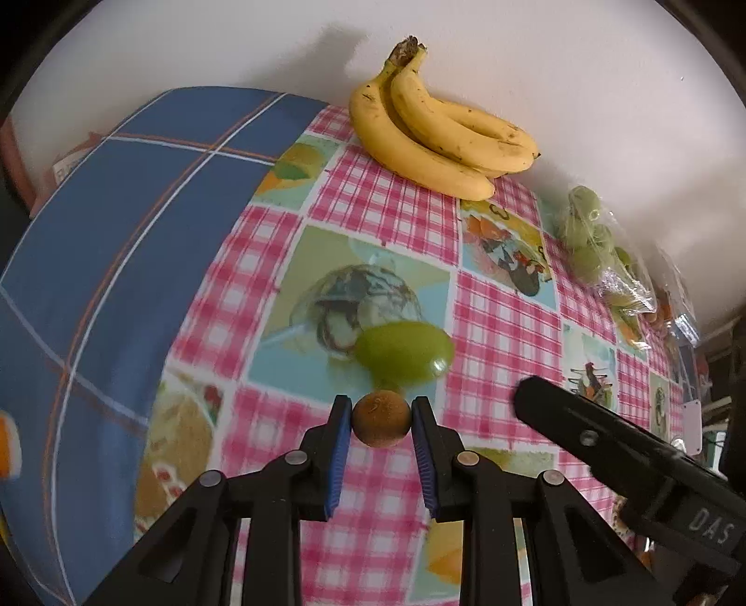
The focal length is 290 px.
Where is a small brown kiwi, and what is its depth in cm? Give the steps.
Position in the image: (382, 415)
Opposite edges: (381, 389), (381, 447)
Apparent span = 447 − 389 = 58 px
Physical span ≈ 2.4 cm
Distance = focal length × physical span ÷ apparent span = 290 × 2.4 ÷ 58 = 12.0 cm
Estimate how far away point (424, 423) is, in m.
0.099
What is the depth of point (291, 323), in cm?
16.6
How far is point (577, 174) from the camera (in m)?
0.283
